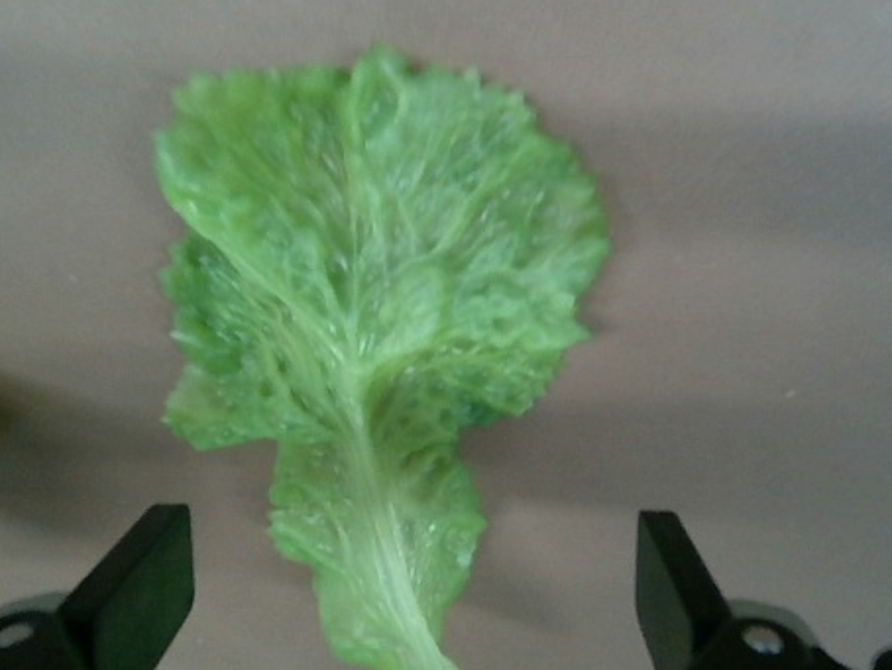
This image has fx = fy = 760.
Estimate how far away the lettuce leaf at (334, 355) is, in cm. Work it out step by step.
Real span: about 13.6 cm
Edges: (277, 546), (422, 67)
Span in pixels = sqrt((422 - 277)^2 + (546 - 67)^2) = 500 px
Distance = focal length * real span / span in pixels = 760 * 13.6 / 500 = 20.7 cm
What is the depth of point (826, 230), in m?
0.206
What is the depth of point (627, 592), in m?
0.238
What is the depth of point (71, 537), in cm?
23.7
